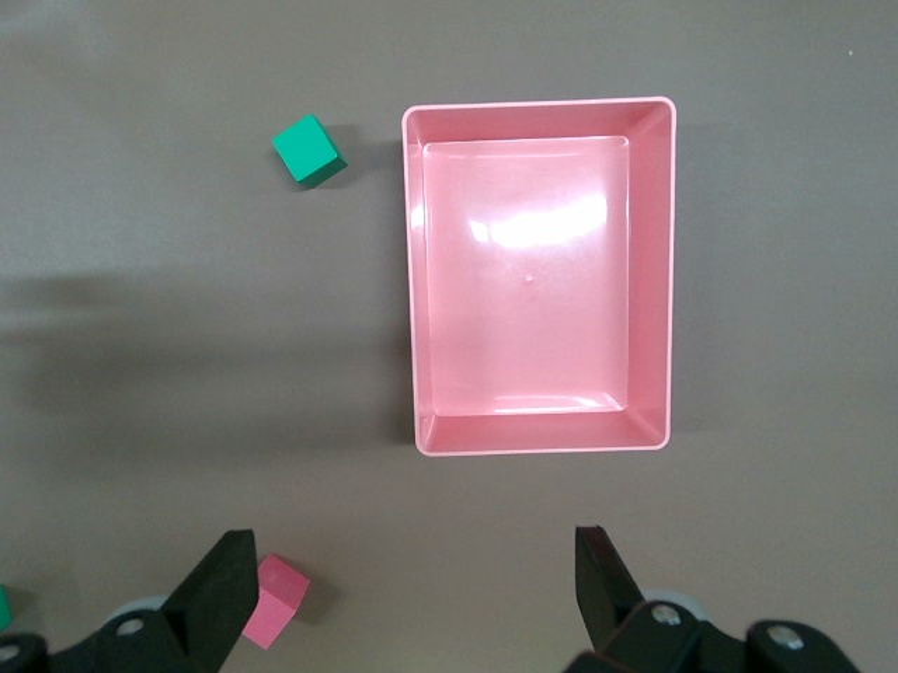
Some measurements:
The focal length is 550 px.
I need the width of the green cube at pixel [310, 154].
The green cube at pixel [310, 154]: about 5.0 cm.
